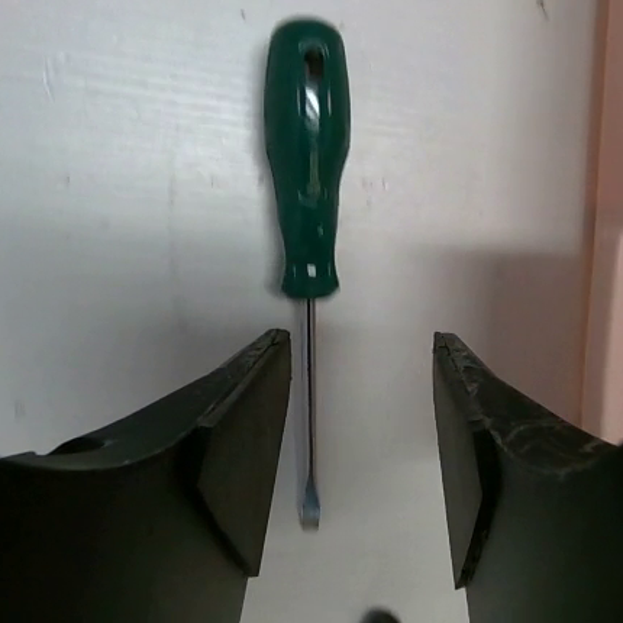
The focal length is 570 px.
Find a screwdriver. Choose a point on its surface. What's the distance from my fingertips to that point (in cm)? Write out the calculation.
Where the fingertips would meet: at (359, 345), depth ≈ 14.9 cm
Screwdriver: at (306, 105), depth ≈ 19.0 cm
Ahead = object depth − fingertip depth = 19.0 − 14.9 = 4.1 cm
Right of the fingertips ≈ -1.9 cm
Down from the fingertips ≈ -7.5 cm
Total distance = √(ahead² + right² + down²) = √(4.1² + (-1.9)² + (-7.5)²) = 8.8 cm
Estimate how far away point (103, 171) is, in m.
0.200
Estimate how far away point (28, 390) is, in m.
0.201
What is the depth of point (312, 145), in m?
0.193
